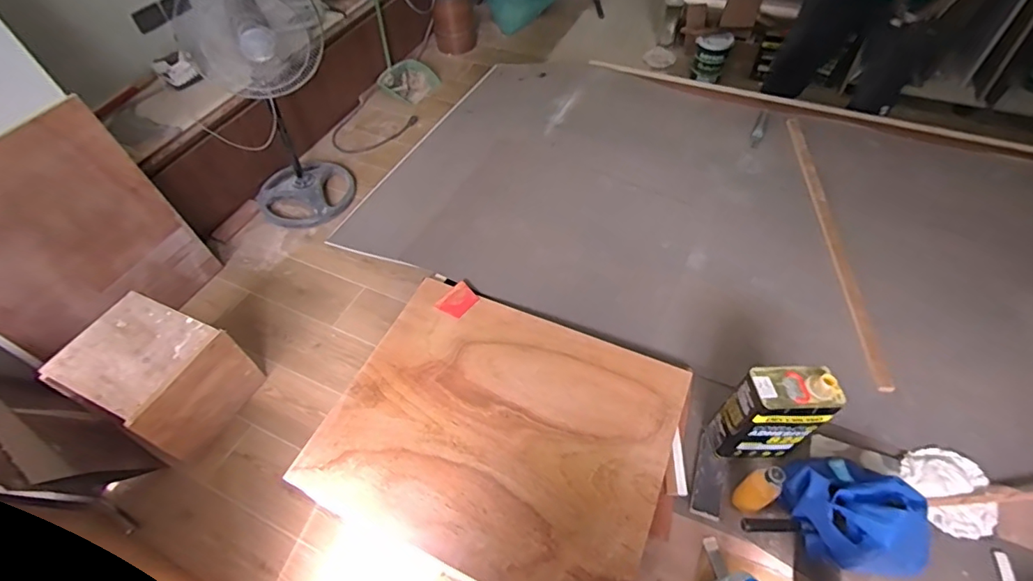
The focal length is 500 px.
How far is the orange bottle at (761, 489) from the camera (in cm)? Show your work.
Edges: (781, 468), (739, 510)
Actual size: about 11.5 cm
Apparent size = sqrt((781 - 739)^2 + (510 - 468)^2) = 59 px
Distance from the camera = focal length * actual size / apparent size = 500 * 11.5 / 59 = 97.5 cm
